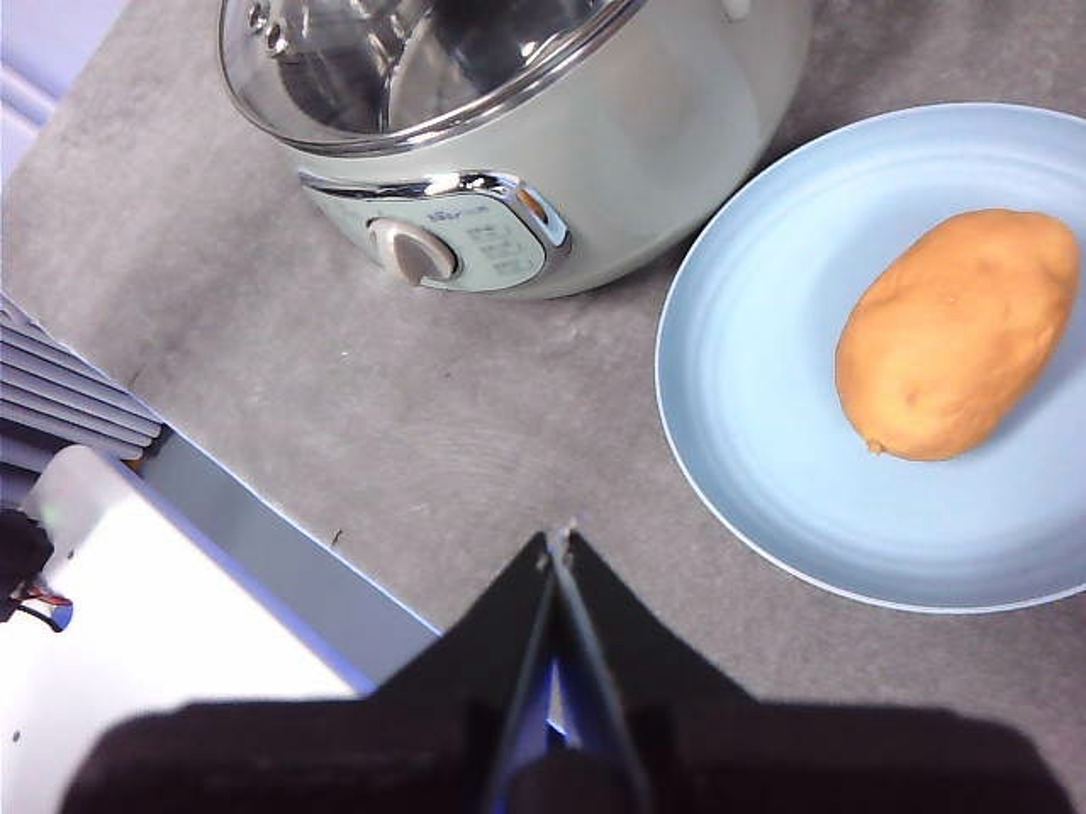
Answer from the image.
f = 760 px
Someone facing the camera is told to glance toward the plate at (974, 533). With 12 o'clock straight ahead, should they glance nearer 9 o'clock or 3 o'clock?
Answer: 9 o'clock
Once the picture is given a quarter turn to the right, is the lid at (333, 75) positioned higher or lower than the potato at (956, 331)?
Answer: higher
For a time-of-flight sensor at the lens, would the potato at (956, 331) or the lid at (333, 75) return its echo earlier? Answer the lid at (333, 75) or the potato at (956, 331).
Answer: the potato
Which side edge, right or left, would the lid at (333, 75) leave the frame through if it took the longest horizontal path out?
Answer: right
If the image is read out row by row starting from the top, is the lid at (333, 75) reached before the potato at (956, 331)?
Answer: yes
Measured horizontally, which side edge of the photo is a shorter distance from the plate at (974, 533): left or right?
Answer: right
